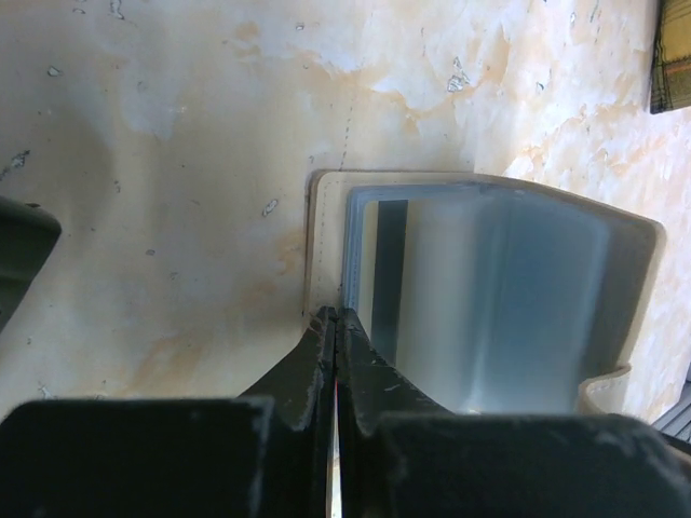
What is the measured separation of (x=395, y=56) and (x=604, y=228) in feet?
0.28

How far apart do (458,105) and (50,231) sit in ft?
0.47

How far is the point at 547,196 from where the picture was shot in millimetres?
165

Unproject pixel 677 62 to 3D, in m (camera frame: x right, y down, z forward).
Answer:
(0.180, -0.107, 0.255)

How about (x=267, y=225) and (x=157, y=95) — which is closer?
(x=157, y=95)

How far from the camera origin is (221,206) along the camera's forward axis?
123mm

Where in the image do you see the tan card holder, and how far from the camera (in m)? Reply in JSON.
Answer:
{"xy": [484, 195], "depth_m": 0.181}

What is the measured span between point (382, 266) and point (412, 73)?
0.213 feet

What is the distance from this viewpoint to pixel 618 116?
0.26 metres

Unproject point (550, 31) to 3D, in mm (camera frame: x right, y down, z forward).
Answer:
(87, -97, 199)

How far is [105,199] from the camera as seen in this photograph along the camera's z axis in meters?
0.10

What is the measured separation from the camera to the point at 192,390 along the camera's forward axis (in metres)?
0.13

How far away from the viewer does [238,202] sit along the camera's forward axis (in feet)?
0.41

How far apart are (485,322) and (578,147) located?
0.369ft

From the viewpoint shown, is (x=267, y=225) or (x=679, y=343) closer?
(x=267, y=225)

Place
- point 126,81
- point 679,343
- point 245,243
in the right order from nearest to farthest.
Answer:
point 126,81 < point 245,243 < point 679,343

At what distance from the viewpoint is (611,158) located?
0.870ft

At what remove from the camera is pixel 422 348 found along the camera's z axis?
0.18m
